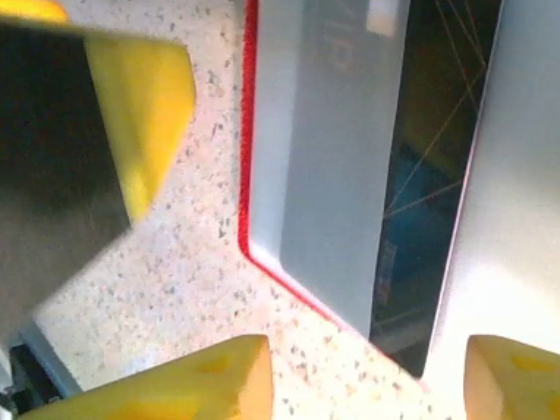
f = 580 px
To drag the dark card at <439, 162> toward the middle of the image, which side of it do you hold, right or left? Left
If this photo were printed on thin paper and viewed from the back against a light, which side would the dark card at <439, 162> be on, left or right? Left
